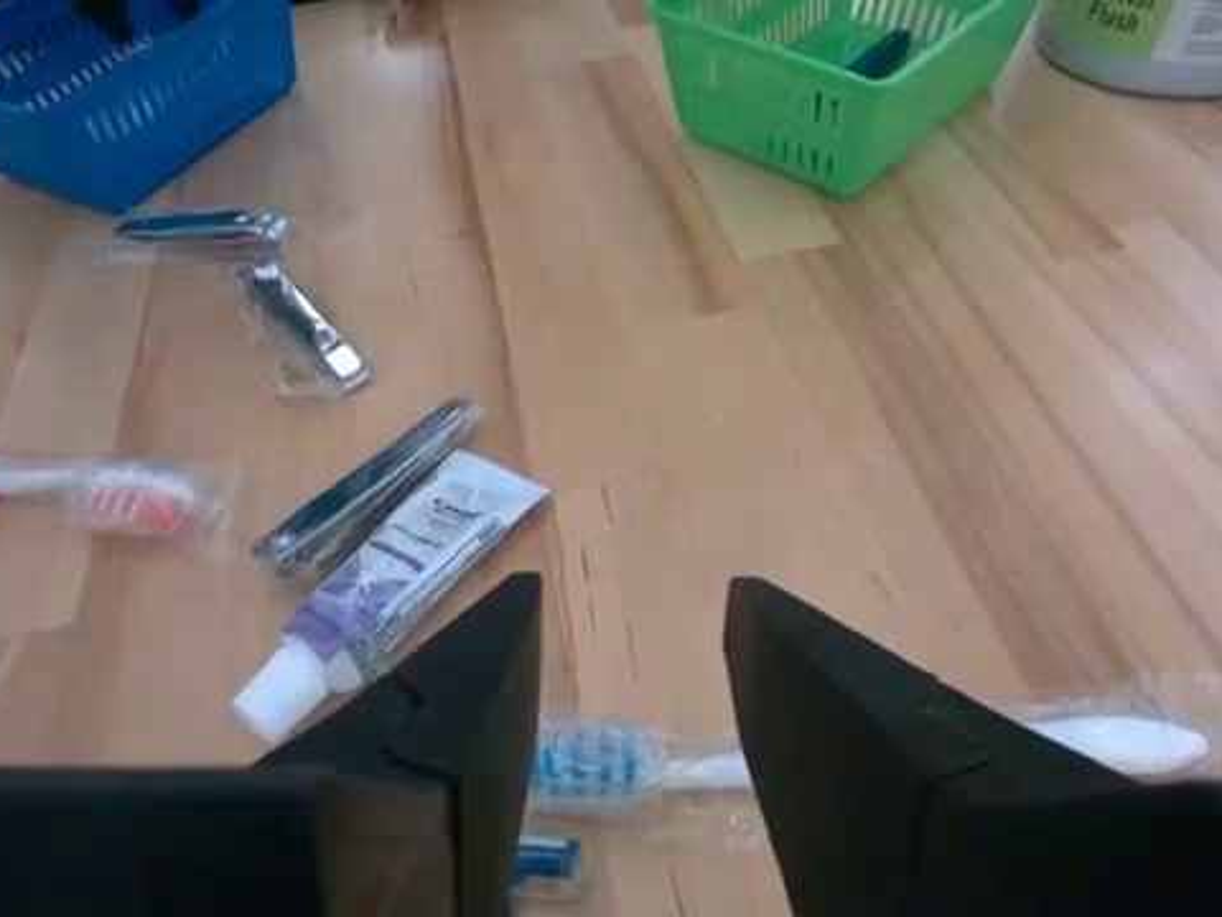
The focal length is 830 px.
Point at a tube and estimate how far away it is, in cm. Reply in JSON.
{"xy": [372, 599], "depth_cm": 21.8}
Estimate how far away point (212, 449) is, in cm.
27.5
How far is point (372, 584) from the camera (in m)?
0.221
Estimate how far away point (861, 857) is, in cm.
6.8
